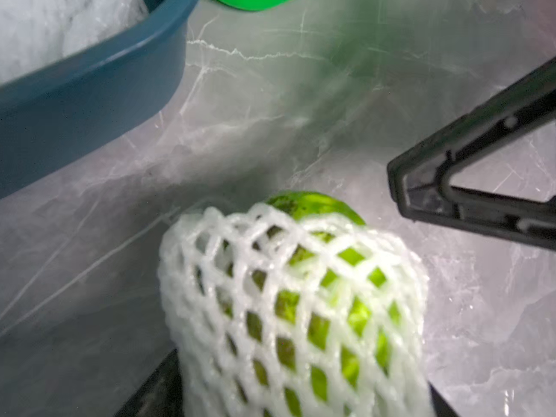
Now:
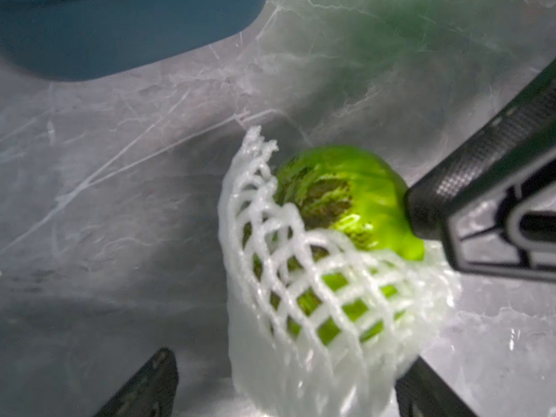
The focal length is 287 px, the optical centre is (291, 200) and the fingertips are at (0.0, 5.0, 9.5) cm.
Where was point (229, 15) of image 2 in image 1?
[145, 97]
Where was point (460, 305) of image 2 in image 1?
[447, 379]
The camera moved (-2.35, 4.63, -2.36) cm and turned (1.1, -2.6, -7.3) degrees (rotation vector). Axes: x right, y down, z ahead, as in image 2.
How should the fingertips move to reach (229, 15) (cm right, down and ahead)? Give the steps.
Match in image 1: (145, 97)
Lens distortion: small
Corrected for the turn = (145, 97) rotated by (-1.1, 2.6, 7.3) degrees = (175, 89)
Parallax in y = 89 - 15 = 74 px
Pixels from centre = 89 - 200 = -111 px
Depth = (focal length * move down - pixels from centre * move ahead) / parallax = (287 * 4.63 - (-111) * (-2.36)) / 74 = (1328.81 - 261.96) / 74 = 1066.85 / 74 = 14.4 cm
Right of the camera ~ -3.1 cm
Down from the camera ~ -8.7 cm
From the fingertips = (right, down, depth) - fingertips = (-3.1, -8.7, 14.4) - (0.0, 5.0, 9.5) = (-3.1, -13.7, 4.9) cm
Is that point where the fingertips would close? no
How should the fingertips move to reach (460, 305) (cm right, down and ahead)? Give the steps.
Match in image 1: (447, 379)
Lens distortion: small
Corrected for the turn = (447, 379) rotated by (-1.1, 2.6, 7.3) degrees = (441, 411)
Parallax in y = 411 - 305 = 106 px
Pixels from centre = 411 - 200 = 211 px
Depth = (focal length * move down - pixels from centre * move ahead) / parallax = (287 * 4.63 - 211 * (-2.36)) / 106 = (1328.81 - (-497.96)) / 106 = 1826.77 / 106 = 17.2 cm
Right of the camera ~ 10.1 cm
Down from the camera ~ 5.9 cm
From the fingertips = (right, down, depth) - fingertips = (10.1, 5.9, 17.2) - (0.0, 5.0, 9.5) = (10.1, 0.9, 7.7) cm
Is that point where the fingertips would close? no
